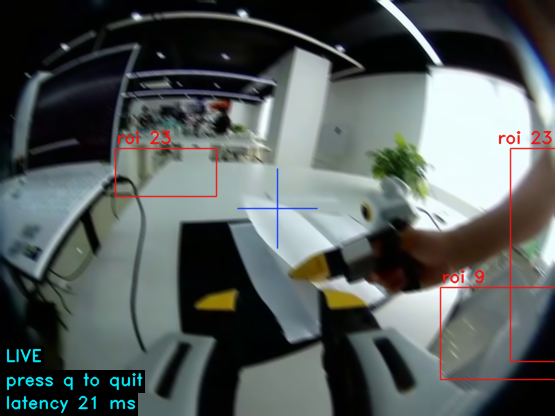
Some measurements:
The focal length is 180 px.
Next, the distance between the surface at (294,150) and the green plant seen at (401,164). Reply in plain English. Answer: The surface at (294,150) and the green plant seen at (401,164) are 93 in apart.
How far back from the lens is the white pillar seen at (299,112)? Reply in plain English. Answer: The camera sees the white pillar seen at (299,112) at a depth of 107 in.
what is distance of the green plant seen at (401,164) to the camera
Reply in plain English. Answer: Looking through the camera, the green plant seen at (401,164) is about 31 in away.
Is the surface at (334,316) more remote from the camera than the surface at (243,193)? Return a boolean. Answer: false
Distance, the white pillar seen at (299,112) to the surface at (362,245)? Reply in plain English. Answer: The direct distance between the white pillar seen at (299,112) and the surface at (362,245) works out to 119 in.
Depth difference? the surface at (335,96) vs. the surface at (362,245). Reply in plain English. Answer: Relative to the camera, the surface at (335,96) is deeper than the surface at (362,245) by 128 in.
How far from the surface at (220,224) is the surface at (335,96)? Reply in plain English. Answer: The 3D distance between the surface at (335,96) and the surface at (220,224) comes to 165 in.
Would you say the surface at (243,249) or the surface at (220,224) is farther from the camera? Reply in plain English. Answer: In terms of distance to the camera, between the surface at (243,249) and the surface at (220,224) the larger belongs to the surface at (220,224).
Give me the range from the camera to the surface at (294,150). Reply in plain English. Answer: From where the picture was taken, the surface at (294,150) is about 118 in away.
